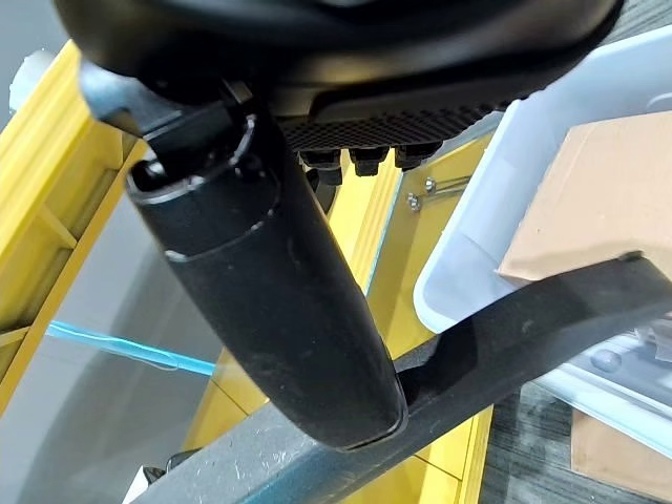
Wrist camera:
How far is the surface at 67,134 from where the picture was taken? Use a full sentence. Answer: The estimated depth of the surface at 67,134 from the camera is 11.5 inches.
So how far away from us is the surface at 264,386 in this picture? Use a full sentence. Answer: The surface at 264,386 lies at roughly 2.8 inches from the camera.
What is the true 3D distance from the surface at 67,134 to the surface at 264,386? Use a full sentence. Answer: The Euclidean distance from the surface at 67,134 to the surface at 264,386 measures 13.8 inches.
